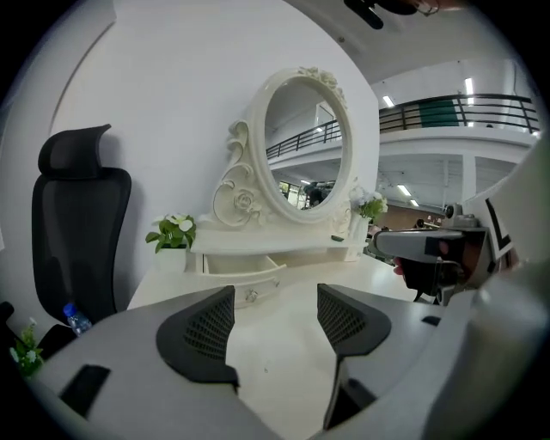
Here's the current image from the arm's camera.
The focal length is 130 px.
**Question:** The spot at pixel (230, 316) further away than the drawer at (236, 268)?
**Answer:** no

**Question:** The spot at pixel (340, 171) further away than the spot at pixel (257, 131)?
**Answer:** yes

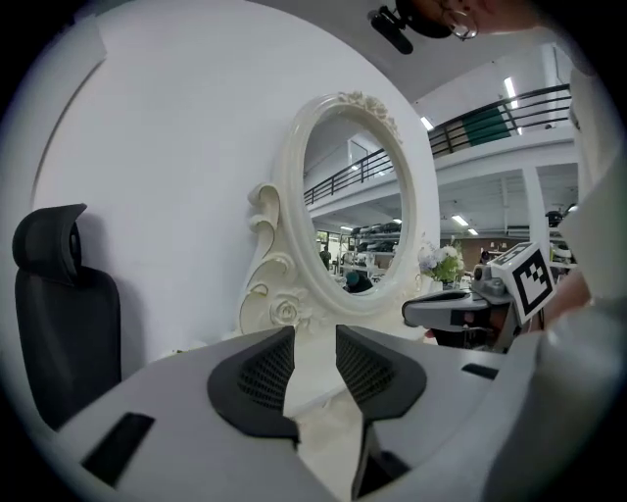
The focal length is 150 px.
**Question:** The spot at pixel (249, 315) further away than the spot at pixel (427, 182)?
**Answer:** no

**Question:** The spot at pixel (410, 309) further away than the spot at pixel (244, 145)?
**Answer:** no

